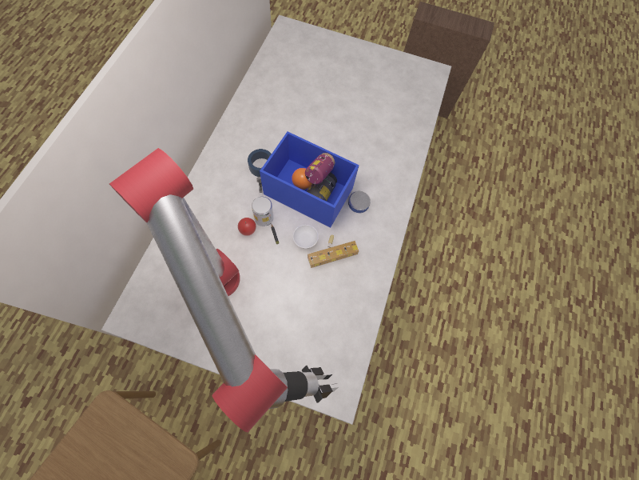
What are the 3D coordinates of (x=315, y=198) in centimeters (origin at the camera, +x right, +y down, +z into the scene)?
(-1.5, -14.6, 129.6)

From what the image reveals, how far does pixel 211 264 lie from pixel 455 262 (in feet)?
5.345

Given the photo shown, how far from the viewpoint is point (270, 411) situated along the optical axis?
1.743m

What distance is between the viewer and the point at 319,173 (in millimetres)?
1291

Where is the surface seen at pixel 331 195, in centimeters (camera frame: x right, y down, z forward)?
(5.0, -17.8, 149.3)

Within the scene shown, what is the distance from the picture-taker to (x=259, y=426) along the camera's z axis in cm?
171.6

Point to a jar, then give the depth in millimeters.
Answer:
[319, 168], 1293 millimeters

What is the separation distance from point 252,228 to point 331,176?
0.362m

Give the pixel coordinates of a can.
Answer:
[359,202]

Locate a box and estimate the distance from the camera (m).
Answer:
[332, 254], 1.365 m

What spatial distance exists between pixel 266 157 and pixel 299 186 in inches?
10.09

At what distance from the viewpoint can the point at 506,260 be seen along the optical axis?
210.0 centimetres

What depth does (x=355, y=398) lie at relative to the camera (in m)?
1.219

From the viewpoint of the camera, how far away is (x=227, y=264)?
122.0 cm

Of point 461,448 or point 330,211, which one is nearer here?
point 330,211

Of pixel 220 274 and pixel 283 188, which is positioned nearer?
pixel 220 274

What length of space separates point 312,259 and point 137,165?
0.733m

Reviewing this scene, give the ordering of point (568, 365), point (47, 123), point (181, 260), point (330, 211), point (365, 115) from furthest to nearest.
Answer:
point (47, 123), point (568, 365), point (365, 115), point (330, 211), point (181, 260)

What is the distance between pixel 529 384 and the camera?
6.086ft

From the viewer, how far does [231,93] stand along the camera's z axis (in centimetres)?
175.0
